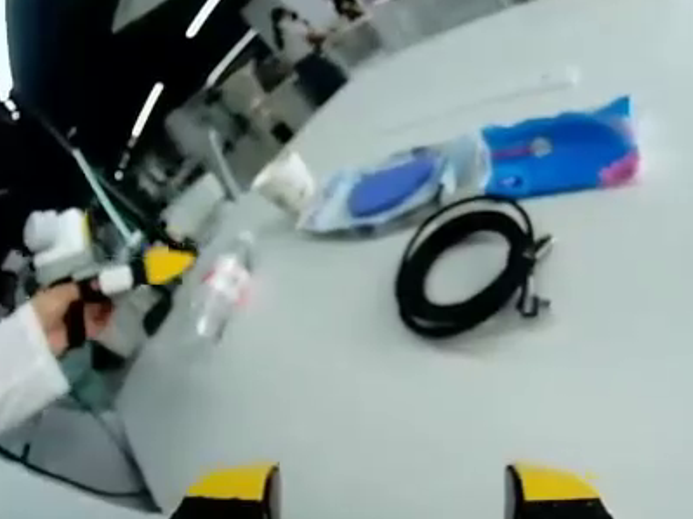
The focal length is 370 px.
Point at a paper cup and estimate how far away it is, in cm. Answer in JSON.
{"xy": [287, 183], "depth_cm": 42.2}
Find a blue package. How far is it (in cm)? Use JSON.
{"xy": [568, 151], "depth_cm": 24.1}
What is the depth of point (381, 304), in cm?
28.0
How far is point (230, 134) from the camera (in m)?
4.192
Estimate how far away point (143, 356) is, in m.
0.608
